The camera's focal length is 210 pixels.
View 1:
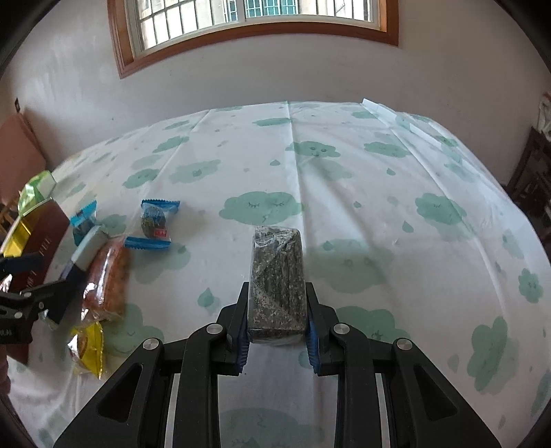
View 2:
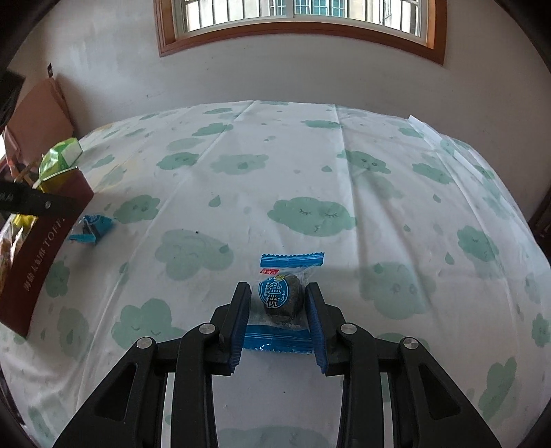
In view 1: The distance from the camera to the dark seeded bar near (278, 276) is 9.8 centimetres.
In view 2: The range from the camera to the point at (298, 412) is 8.3 centimetres.
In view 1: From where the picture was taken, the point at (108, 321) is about 11.8 centimetres away.
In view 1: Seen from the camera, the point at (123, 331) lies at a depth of 11.4 centimetres.
